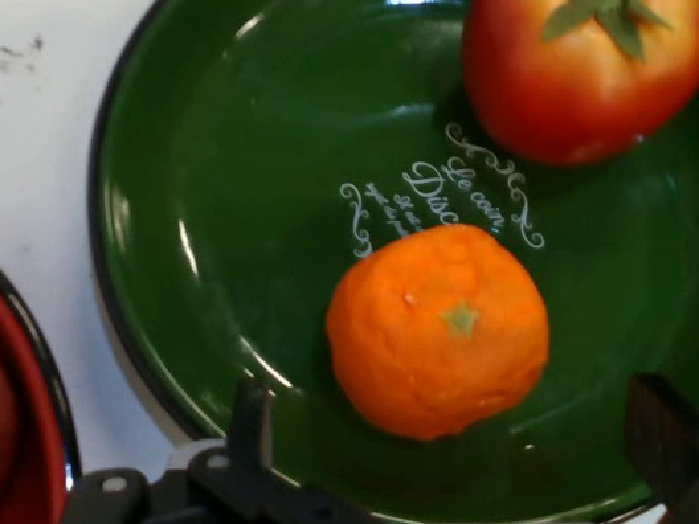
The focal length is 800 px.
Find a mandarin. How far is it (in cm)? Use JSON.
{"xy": [438, 330], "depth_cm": 21.1}
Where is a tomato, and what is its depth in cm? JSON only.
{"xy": [585, 49], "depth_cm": 23.0}
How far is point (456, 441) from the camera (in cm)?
24.8
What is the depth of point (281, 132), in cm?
28.2
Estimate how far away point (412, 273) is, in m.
0.218
